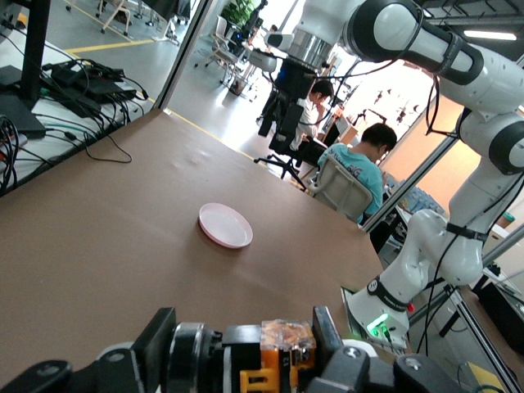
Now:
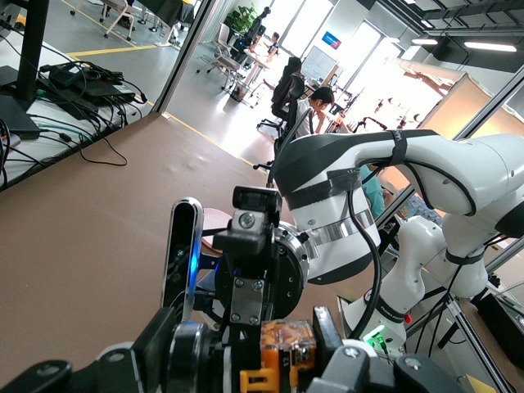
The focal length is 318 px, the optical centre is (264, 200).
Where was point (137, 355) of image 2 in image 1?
on the gripper
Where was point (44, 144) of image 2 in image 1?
[50, 143]
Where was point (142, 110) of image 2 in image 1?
[144, 106]
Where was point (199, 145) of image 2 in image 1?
[201, 140]
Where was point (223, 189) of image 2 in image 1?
[226, 184]
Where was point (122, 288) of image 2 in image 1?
[133, 283]
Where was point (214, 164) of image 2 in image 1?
[217, 160]
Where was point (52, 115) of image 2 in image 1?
[57, 113]
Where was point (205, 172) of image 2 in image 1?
[208, 167]
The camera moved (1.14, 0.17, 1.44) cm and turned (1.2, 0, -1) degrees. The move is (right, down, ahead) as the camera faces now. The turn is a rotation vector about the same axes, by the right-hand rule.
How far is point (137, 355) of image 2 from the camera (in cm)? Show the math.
Same point in image 1: it moves with the camera, so can't triangulate
Estimated depth ~ 11.6 cm
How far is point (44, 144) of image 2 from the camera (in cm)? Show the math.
Same point in image 1: (50, 143)
Lens distortion: small
With the camera's turn undone = (50, 143) rotated by (-1.2, 0, 1) degrees = (52, 146)
Parallax in x = 52 - 44 = 8 px, too small to triangulate
Estimated depth ~ 83.7 cm
